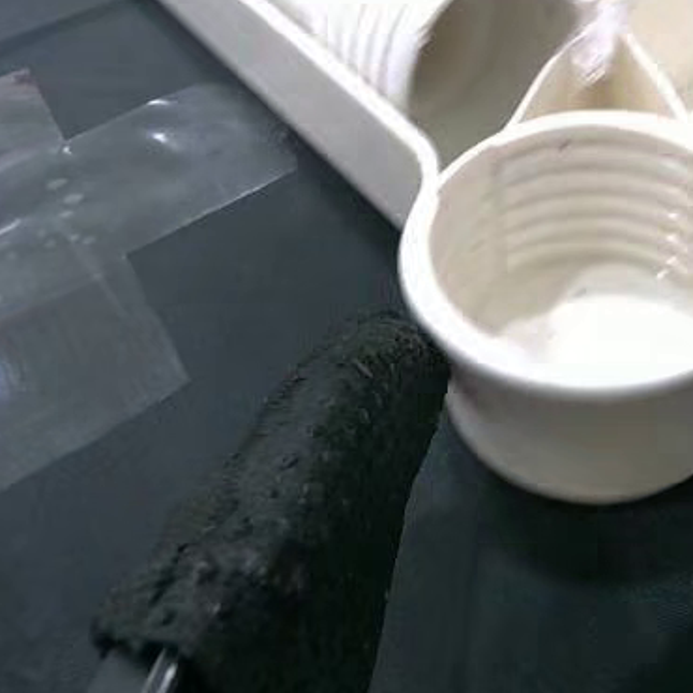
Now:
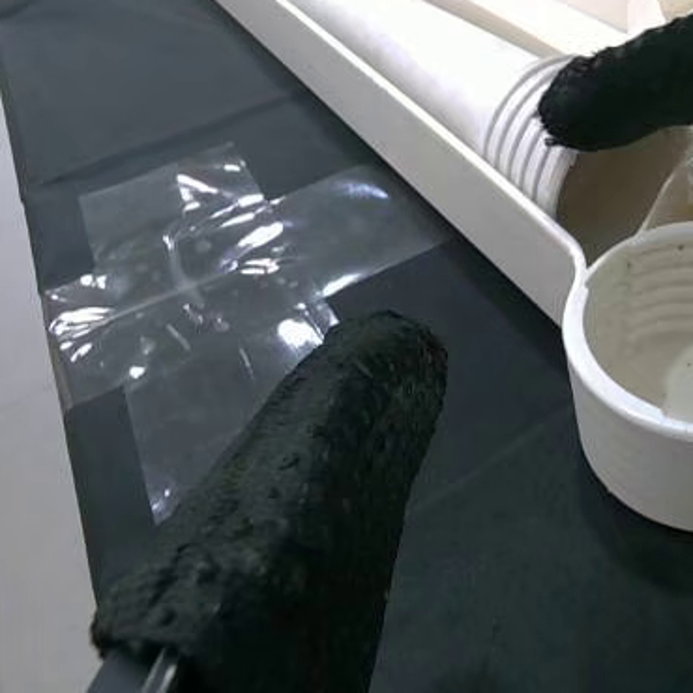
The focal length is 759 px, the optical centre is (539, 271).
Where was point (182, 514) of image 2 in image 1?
on the gripper
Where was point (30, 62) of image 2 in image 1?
out of view
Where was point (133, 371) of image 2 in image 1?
out of view
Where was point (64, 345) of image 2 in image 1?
out of view
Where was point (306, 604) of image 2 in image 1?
on the gripper
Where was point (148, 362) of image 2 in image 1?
out of view
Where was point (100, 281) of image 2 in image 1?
out of view
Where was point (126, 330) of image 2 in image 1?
out of view
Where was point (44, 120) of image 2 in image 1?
out of view
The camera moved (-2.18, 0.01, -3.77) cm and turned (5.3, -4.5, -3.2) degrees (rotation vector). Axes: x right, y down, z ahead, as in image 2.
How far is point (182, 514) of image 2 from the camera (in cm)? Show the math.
Match in image 1: it moves with the camera, so can't triangulate
Depth by eye ~ 6.1 cm
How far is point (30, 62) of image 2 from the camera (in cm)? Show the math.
Match in image 1: out of view, so can't triangulate
Depth by eye ~ 36.9 cm
